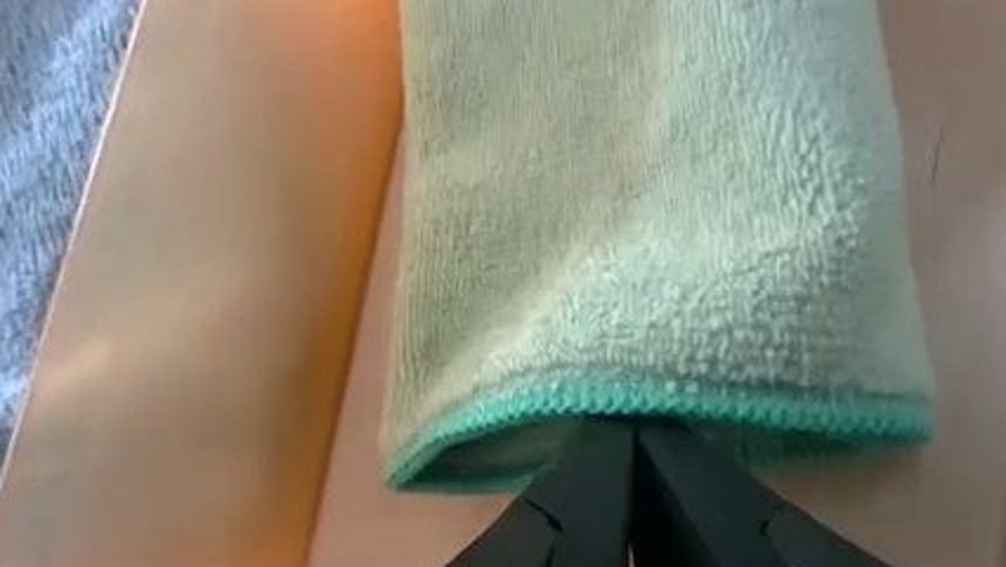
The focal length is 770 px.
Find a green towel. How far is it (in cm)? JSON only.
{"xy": [655, 265], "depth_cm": 10.6}
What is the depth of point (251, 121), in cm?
14.4
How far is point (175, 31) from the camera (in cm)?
13.7
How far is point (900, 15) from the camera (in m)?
0.13
